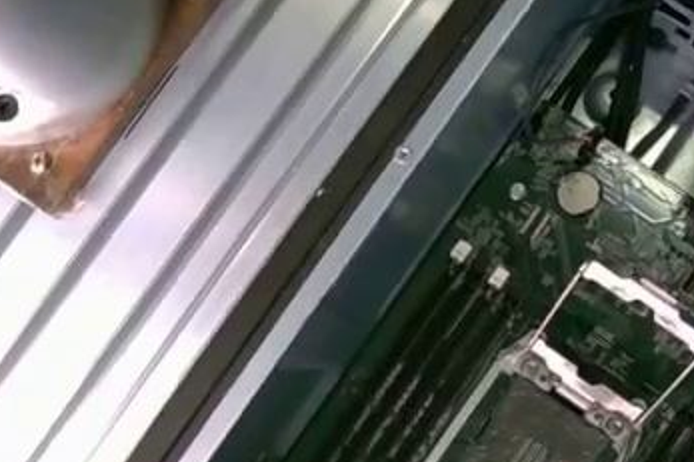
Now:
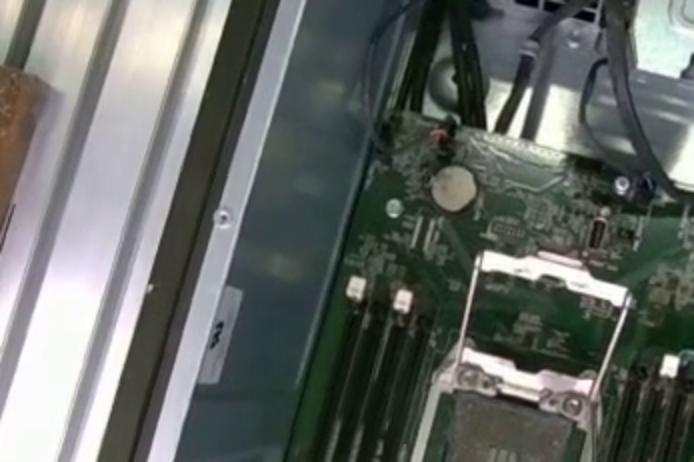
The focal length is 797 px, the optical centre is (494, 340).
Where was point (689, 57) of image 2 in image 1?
out of view
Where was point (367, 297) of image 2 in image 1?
[466, 262]
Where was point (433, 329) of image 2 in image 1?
[514, 311]
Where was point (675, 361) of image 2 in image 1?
out of view
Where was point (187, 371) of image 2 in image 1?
[324, 276]
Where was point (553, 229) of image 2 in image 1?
[653, 260]
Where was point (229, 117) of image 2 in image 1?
[439, 68]
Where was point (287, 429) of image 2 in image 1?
[352, 354]
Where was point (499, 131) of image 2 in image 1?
[634, 154]
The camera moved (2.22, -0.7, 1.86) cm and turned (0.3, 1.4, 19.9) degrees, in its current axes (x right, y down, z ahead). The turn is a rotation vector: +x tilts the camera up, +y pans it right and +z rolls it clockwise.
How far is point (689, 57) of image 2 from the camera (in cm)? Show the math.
Same point in image 1: out of view, so can't triangulate
Depth ≈ 27.2 cm
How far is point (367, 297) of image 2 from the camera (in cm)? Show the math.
Same point in image 1: (466, 262)
Lens distortion: small
Without the rotation = (466, 262) rotated by (-0.3, -1.4, -19.9) degrees = (423, 284)
Disparity in x = 423 - 367 = 56 px
Pixels from centre = 423 - 494 = -71 px
Depth = (focal length · move right - pixels from centre · move ahead) / disparity = (797 · 2.22 - (-71) · 1.86) / 56 = (1769.34 - (-132.06)) / 56 = 1901.4 / 56 = 34.0 cm
